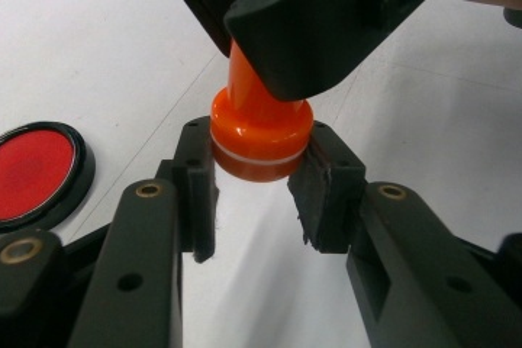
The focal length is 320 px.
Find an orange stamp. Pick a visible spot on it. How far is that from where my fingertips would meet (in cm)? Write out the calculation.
Where the fingertips would meet: pixel (245, 160), depth ≈ 10.8 cm
Orange stamp: pixel (258, 137), depth ≈ 7.8 cm
Forward = object depth − fingertip depth = 7.8 − 10.8 = -3.0 cm
Right of the fingertips ≈ 0.2 cm
Down from the fingertips ≈ -0.5 cm
Straight-line distance = √(forward² + right² + down²) = √((-3.0)² + 0.2² + (-0.5)²) = 3.0 cm
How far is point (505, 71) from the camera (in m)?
0.179
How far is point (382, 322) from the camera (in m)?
0.065
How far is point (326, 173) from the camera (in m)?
0.080
